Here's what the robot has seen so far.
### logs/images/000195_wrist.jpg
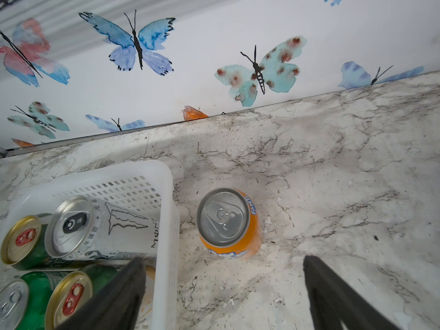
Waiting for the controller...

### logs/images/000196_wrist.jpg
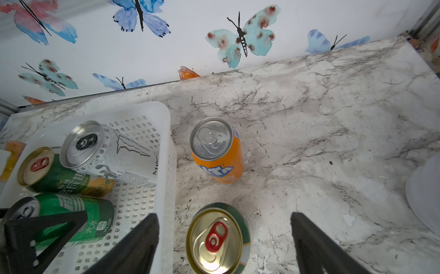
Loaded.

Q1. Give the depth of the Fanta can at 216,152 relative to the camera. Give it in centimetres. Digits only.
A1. 17.6

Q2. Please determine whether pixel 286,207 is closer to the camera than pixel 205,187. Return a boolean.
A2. True

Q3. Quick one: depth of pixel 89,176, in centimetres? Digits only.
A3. 25.5

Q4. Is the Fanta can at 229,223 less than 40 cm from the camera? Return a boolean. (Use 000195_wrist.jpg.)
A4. True

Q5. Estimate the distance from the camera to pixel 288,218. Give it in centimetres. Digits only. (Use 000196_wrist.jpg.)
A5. 23.3

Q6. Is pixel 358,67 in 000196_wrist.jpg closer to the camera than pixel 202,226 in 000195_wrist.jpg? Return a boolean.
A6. False

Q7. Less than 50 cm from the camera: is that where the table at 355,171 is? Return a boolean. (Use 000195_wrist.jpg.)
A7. True

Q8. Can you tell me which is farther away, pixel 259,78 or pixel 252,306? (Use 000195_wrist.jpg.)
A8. pixel 259,78

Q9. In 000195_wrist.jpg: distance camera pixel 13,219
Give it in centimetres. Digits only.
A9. 26.2

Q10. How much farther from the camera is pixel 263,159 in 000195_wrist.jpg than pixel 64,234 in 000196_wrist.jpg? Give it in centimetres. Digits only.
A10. 13.9

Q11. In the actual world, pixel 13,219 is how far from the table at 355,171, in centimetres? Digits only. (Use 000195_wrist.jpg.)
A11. 49.9

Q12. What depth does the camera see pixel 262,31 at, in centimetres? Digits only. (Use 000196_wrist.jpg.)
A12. 32.2

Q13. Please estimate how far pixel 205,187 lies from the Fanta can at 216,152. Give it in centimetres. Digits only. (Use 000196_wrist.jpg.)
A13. 12.4

